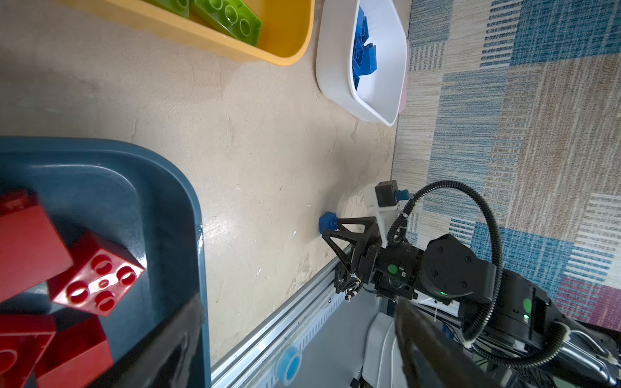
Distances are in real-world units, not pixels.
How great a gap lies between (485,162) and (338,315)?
0.56 m

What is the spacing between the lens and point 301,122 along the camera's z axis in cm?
30.8

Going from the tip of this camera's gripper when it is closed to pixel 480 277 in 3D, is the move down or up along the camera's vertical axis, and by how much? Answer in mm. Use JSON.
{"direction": "down", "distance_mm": 36}

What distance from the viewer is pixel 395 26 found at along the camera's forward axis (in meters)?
0.38

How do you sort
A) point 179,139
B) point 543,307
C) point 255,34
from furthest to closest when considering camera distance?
point 543,307 → point 255,34 → point 179,139

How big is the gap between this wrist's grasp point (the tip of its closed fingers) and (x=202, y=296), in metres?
0.10

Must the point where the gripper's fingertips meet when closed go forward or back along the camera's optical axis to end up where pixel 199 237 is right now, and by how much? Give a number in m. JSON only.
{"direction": "forward", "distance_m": 0.052}

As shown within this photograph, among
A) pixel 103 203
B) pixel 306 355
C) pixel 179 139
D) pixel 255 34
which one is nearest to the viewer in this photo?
pixel 103 203

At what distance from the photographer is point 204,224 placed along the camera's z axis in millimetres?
217

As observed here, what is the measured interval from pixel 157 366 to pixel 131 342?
0.543ft

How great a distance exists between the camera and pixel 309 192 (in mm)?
350

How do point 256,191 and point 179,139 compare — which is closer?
point 179,139

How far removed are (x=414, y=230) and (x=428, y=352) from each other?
0.76 meters

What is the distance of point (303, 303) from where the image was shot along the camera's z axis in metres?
0.40

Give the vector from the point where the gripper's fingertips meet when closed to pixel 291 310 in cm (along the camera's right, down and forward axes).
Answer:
(-1.8, 14.5, 27.4)

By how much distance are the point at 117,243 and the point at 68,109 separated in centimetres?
9.0

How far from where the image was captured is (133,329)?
0.18 m

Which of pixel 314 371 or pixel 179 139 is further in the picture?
pixel 314 371

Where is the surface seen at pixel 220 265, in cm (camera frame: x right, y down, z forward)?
(-8.9, 7.9, 24.0)

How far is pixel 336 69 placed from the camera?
0.955ft

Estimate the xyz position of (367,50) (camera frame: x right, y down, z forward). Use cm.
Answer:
(11.7, -22.9, 38.2)

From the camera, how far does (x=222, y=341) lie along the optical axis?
26.0 centimetres

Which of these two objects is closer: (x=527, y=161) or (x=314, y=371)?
(x=314, y=371)

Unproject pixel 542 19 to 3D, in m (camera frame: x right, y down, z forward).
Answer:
(0.563, -0.368, 0.504)

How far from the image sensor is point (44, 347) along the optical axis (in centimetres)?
12.5

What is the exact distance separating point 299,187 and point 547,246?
67.9cm

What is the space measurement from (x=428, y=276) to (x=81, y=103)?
13.36 inches
